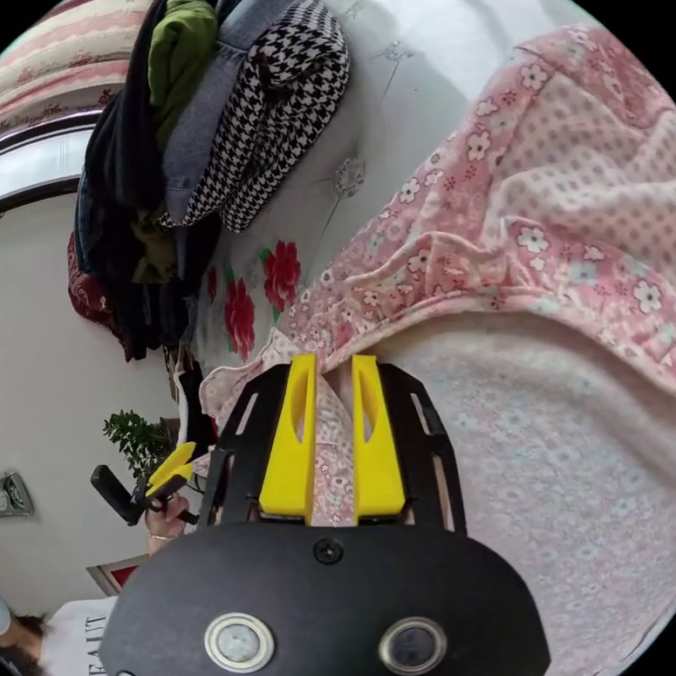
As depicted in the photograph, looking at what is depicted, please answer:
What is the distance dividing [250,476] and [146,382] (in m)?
1.33

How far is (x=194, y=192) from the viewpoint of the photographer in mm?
155

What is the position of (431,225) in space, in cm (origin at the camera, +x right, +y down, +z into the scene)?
(4.1, -5.0, 9.9)

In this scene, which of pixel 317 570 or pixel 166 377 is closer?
pixel 317 570

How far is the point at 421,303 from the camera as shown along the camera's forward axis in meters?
0.11

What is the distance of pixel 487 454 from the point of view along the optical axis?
0.09 m

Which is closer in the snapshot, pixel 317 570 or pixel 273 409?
pixel 317 570

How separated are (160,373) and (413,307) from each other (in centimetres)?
132.4

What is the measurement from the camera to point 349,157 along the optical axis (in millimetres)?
136

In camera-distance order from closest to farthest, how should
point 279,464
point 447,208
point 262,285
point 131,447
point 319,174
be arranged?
1. point 279,464
2. point 447,208
3. point 319,174
4. point 262,285
5. point 131,447

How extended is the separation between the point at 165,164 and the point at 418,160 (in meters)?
0.16

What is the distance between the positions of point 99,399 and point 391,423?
4.712 ft

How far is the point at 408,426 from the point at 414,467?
0.02 meters

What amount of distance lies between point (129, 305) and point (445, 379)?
2.208ft

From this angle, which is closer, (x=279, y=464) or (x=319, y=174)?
(x=279, y=464)

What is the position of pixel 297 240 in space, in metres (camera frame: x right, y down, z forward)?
(-0.032, -0.080, 0.191)

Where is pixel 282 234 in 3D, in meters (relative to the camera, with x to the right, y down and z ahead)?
(-0.049, -0.094, 0.207)

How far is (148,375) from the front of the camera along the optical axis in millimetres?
999

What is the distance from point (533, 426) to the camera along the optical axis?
0.257 ft

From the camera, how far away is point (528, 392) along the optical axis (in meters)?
0.08

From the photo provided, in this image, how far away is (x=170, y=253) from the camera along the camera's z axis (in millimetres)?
334

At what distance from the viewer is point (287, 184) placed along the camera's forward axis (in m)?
0.19

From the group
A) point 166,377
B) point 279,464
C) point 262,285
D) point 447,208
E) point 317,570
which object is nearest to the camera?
point 317,570
